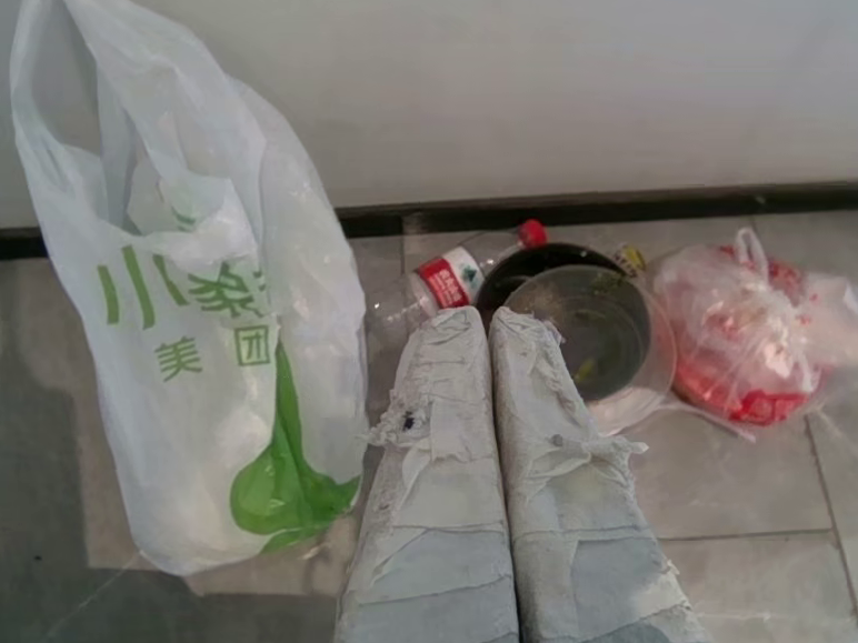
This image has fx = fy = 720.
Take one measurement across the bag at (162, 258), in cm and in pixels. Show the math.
Actual size ≈ 19.6 cm
Opposite edges: (64, 288), (330, 208)
Apparent size = √((330 − 64)² + (288 − 208)²) = 278 px
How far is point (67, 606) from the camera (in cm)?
66.2
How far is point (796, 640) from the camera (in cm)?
64.4
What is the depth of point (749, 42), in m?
0.605
